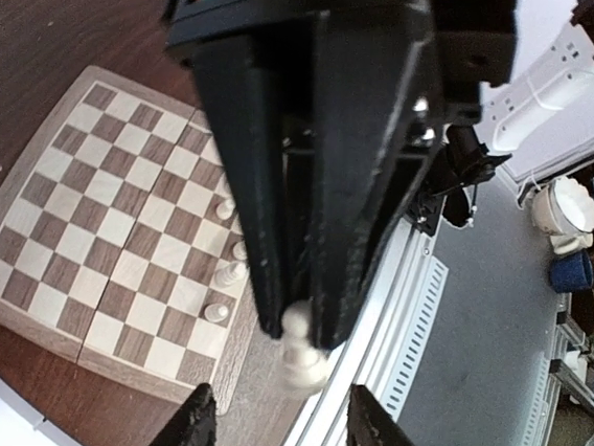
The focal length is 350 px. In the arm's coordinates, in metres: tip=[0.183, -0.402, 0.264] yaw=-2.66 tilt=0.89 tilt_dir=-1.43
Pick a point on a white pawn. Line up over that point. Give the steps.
White pawn: pixel (233, 271)
Where the gripper would land: (283, 401)
Gap right in the image ≈ 0.037 m (as if seen from straight overhead; perspective puts the point's pixel left of the landing spot)
Gap up in the image ≈ 0.091 m
Image right, in the arm's axes = (cos(yaw), sin(yaw)) = (cos(-2.66), sin(-2.66)) = (-0.886, -0.463)
Image up, in the arm's axes = (-sin(yaw), cos(yaw)) = (0.463, -0.886)
Move = gap right · image right + gap up · image up = 0.037 · (-0.886, -0.463) + 0.091 · (0.463, -0.886) = (0.009, -0.098) m
Goal = tip + move = (0.183, -0.402) + (0.009, -0.098) = (0.192, -0.500) m
Distance to move = √(0.009² + (-0.098)²) = 0.098 m
Already lined up (within 0.02 m)? 0.098 ≥ 0.02, so no
